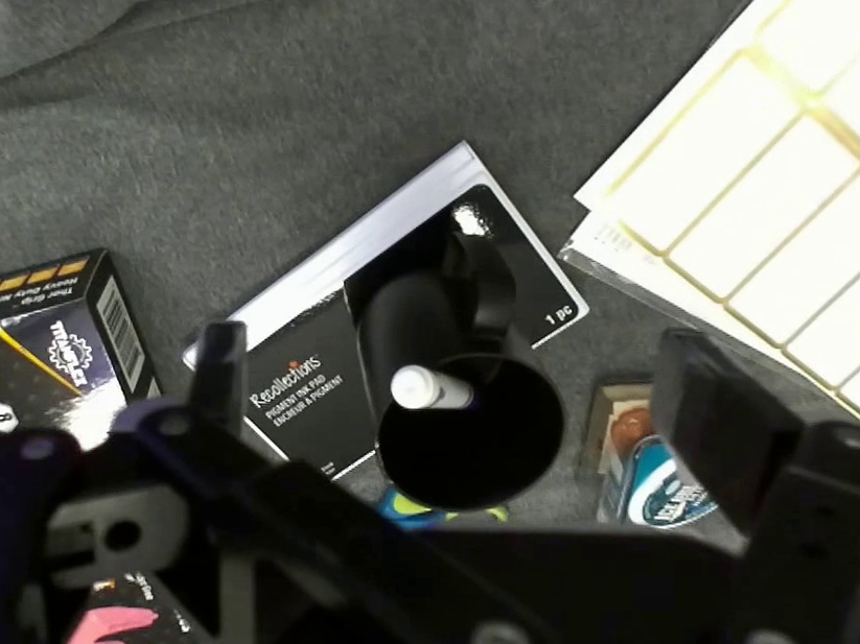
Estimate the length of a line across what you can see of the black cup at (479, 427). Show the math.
Actual span ≈ 8.3 cm
Endpoints: (406, 494), (540, 373)
Span in the image = √((540 - 406)² + (494 - 373)²) = 181 px
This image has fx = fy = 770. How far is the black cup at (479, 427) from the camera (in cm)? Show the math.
Depth = focal length · actual span / span in the image = 770 · 8.3 / 181 = 35.3 cm
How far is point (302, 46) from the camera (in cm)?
38.9
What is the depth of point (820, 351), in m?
0.46
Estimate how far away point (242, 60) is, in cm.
39.0
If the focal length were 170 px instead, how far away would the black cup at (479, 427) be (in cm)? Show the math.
Depth = focal length · actual span / span in the image = 170 · 8.3 / 181 = 7.8 cm
